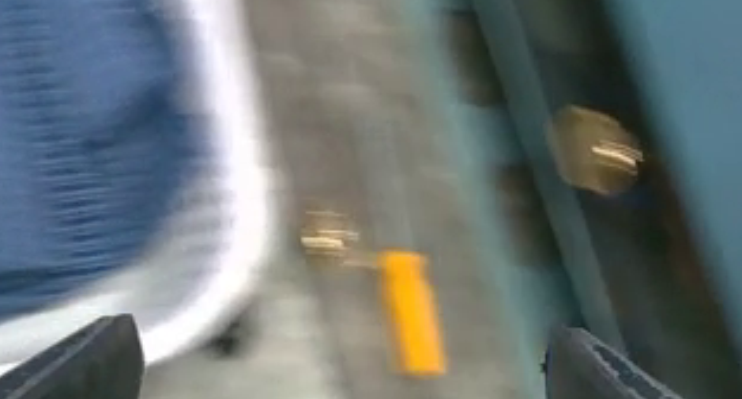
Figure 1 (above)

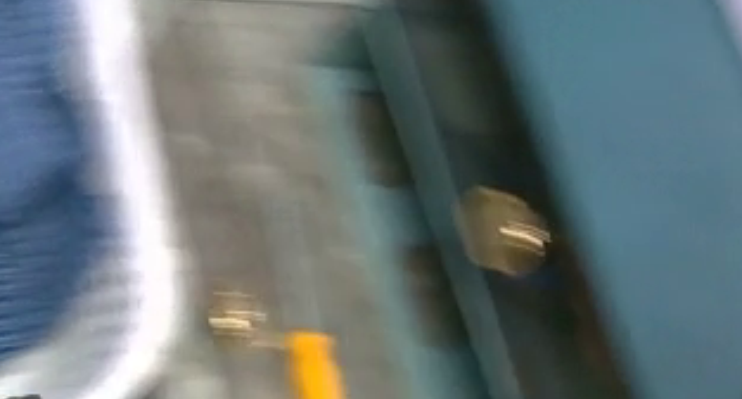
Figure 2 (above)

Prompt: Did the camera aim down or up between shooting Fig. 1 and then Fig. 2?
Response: up

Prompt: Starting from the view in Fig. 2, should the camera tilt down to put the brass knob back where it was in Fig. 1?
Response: yes

